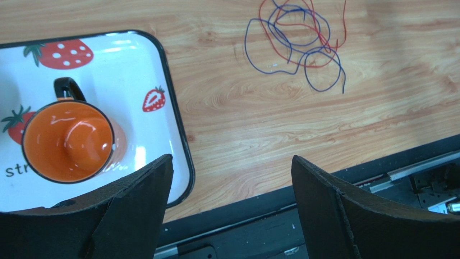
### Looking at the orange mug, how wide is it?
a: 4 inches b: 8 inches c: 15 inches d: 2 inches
a

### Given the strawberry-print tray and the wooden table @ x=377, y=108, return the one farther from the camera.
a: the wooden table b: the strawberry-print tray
a

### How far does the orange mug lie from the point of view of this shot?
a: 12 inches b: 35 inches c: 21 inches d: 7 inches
a

